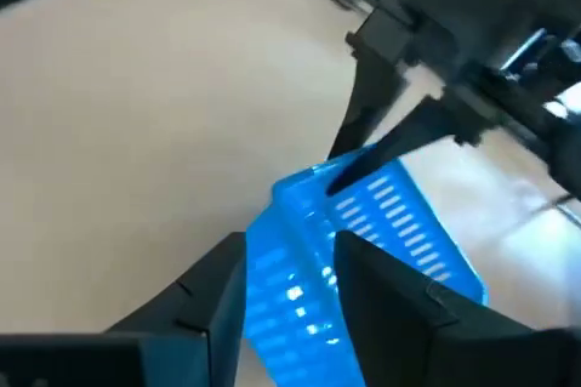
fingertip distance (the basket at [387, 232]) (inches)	3.7
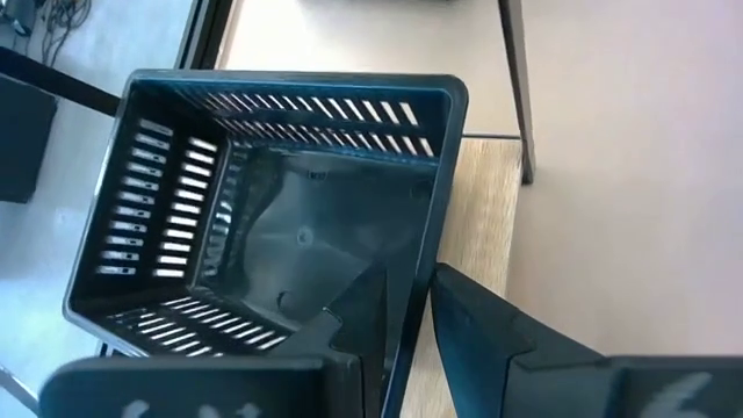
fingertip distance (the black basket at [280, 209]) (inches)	3.7
